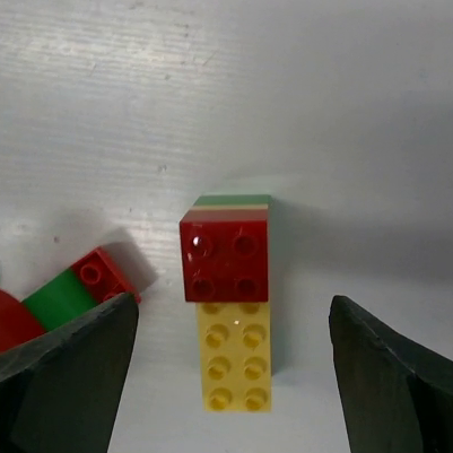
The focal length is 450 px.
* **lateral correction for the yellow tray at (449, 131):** yellow tray not visible
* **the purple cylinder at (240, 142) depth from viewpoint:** not visible
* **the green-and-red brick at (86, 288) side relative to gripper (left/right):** left
